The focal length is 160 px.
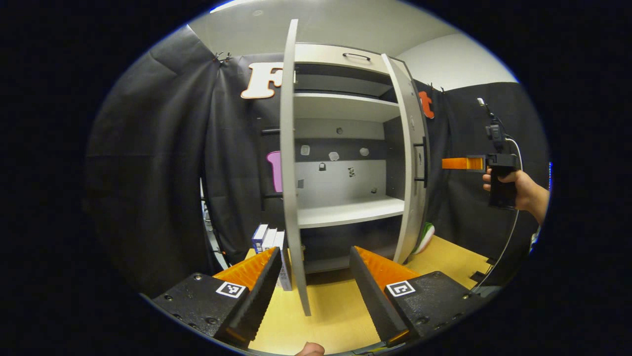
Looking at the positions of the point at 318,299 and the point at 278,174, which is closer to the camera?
the point at 318,299

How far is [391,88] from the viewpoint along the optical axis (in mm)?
583

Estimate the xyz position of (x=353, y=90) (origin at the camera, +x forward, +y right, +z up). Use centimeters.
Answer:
(67.0, 20.0, 52.3)

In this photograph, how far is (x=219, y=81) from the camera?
59.5 cm

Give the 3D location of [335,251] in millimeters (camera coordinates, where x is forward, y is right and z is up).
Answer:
(580, 82, -326)

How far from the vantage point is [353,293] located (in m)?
0.436

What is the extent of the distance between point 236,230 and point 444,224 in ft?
4.974

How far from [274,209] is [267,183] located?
0.154 m

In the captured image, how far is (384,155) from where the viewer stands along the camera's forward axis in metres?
0.767

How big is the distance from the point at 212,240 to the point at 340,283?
69.2cm

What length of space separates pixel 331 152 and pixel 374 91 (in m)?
0.445

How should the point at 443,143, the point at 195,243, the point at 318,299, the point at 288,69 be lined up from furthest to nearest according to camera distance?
the point at 443,143, the point at 195,243, the point at 318,299, the point at 288,69

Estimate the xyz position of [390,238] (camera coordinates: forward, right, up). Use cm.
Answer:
(63.8, 35.9, -31.0)

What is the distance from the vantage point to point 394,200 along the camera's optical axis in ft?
2.152

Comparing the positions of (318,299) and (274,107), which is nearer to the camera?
(318,299)

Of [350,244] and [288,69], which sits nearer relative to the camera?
[288,69]

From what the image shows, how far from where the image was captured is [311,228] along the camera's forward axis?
2.375 feet

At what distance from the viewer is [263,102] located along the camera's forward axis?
0.678 m

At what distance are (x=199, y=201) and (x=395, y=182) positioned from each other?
923 millimetres

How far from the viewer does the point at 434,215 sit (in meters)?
0.915

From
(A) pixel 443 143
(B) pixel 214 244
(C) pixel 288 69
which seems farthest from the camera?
(A) pixel 443 143

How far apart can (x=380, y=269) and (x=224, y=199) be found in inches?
30.33

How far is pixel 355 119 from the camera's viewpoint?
72.2 cm
